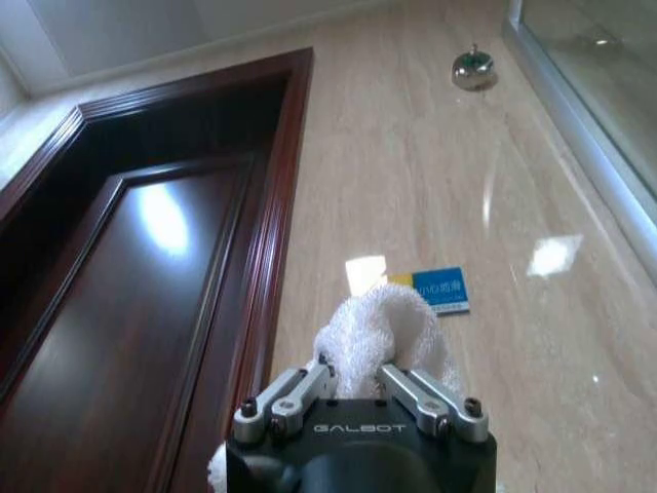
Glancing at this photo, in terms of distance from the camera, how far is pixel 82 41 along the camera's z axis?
1.15 meters

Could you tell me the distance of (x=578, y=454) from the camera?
367 mm

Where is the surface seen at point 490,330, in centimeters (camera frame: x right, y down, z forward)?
(22.0, 8.3, 45.8)

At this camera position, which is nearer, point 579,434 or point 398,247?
point 579,434

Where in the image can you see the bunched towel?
(382, 326)

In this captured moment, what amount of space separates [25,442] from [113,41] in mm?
990

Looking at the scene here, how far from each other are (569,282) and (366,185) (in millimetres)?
348

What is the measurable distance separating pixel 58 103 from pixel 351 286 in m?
1.23

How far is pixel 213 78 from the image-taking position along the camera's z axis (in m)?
0.97

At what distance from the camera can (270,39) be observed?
112.2 cm

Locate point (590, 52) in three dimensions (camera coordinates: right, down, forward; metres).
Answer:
(0.531, -0.299, 0.679)

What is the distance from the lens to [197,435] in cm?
53.3

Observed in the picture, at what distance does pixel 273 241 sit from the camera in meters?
0.59

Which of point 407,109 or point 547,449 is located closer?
point 547,449

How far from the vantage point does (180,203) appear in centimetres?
89.2

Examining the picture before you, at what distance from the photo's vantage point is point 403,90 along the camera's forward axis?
0.81 m

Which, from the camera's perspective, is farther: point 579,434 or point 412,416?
point 579,434

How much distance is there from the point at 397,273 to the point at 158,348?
1.543 feet
